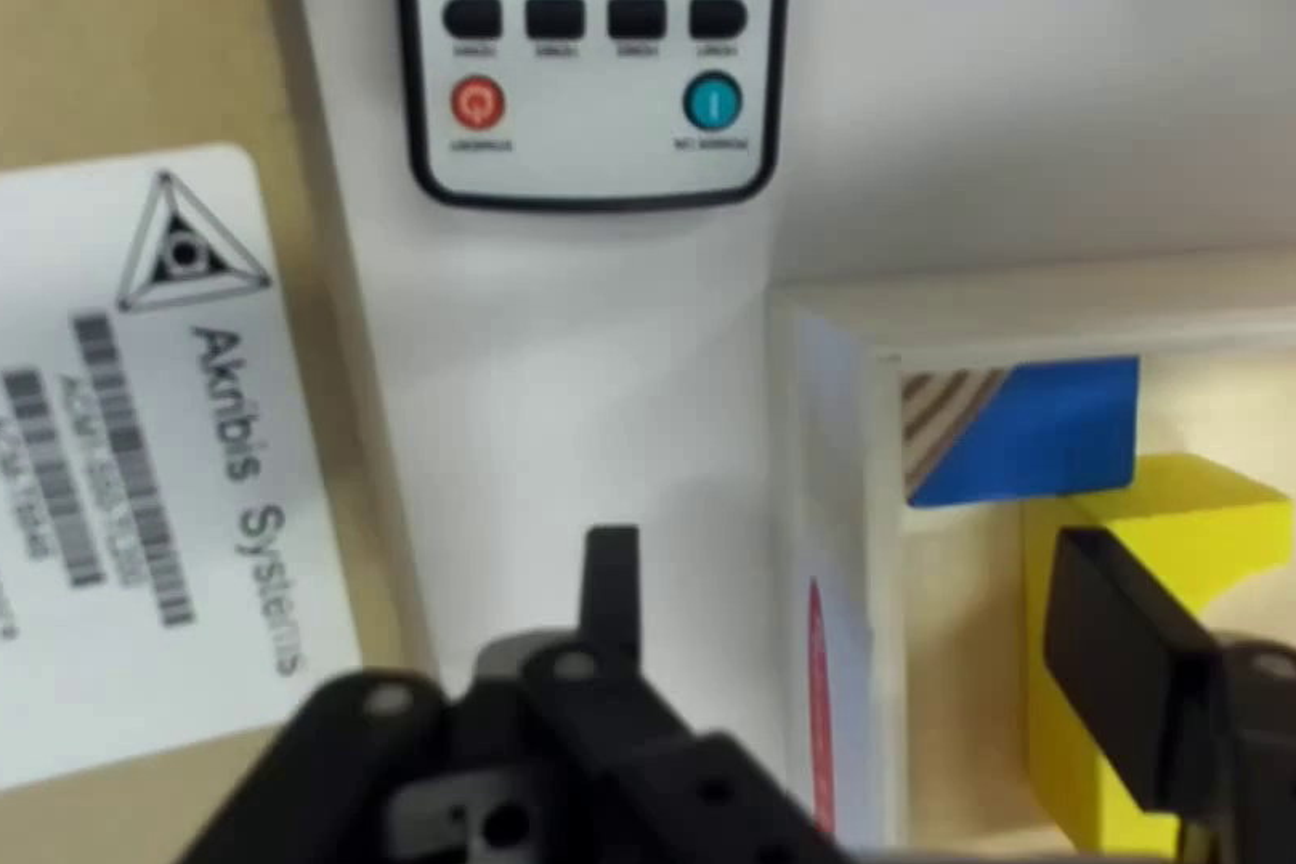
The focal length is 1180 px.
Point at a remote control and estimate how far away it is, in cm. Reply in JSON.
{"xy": [595, 156], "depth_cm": 17.1}
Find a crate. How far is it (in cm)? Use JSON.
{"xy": [1197, 297], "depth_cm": 16.8}
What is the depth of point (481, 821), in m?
0.115
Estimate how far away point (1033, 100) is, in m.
0.183
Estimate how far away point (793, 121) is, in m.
0.180
